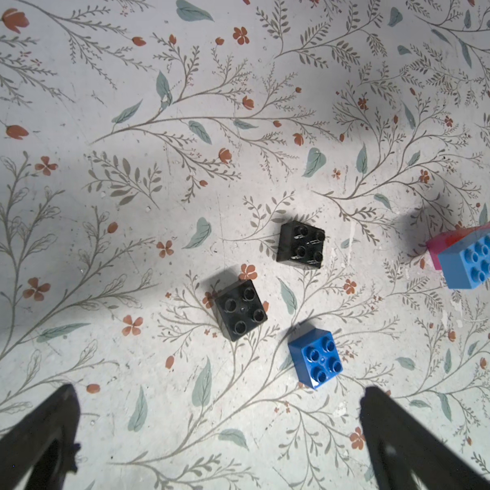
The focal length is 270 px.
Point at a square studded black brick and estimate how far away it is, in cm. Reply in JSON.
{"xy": [237, 301], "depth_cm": 19.5}
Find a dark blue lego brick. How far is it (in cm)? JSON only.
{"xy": [313, 349], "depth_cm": 20.9}
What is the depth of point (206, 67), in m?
0.23
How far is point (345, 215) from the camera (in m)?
0.27
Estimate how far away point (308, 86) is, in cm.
26.8
